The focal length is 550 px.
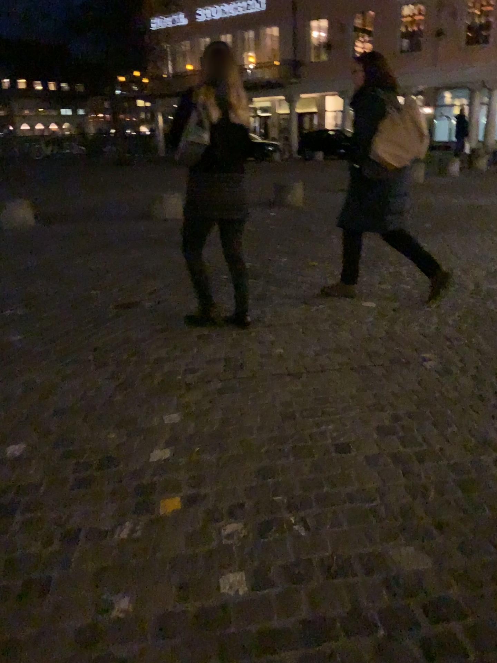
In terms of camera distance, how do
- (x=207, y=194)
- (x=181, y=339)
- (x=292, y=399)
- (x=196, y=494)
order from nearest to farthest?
(x=196, y=494) → (x=292, y=399) → (x=207, y=194) → (x=181, y=339)

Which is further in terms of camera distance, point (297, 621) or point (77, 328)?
point (77, 328)

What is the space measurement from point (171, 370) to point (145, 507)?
1.17 m

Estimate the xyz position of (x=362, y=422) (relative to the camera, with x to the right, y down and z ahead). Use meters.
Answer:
(0.50, 0.42, 2.38)

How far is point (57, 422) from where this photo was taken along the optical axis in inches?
101

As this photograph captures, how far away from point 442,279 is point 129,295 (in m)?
2.58

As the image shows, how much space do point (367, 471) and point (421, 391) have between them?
74cm

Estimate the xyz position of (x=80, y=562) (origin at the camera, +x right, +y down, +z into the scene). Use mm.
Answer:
(-521, 741, 1712)

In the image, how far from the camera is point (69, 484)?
2.11 meters

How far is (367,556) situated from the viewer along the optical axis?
5.38 feet

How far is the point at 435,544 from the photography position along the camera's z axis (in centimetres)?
167

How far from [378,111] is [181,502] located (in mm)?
2715

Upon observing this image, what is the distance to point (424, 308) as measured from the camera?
383 cm

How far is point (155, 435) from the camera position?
2.40 meters

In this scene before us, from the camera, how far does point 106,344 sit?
3.50 m

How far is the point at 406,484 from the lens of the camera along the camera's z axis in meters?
1.95

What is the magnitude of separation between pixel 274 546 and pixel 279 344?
1.69 metres

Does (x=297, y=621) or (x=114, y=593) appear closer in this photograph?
(x=297, y=621)

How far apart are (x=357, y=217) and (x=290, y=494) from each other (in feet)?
7.72

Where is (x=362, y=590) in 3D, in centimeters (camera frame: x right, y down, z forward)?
(32, 74, 152)

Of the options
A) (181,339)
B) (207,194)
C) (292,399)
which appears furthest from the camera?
(181,339)

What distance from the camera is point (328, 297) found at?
13.5ft
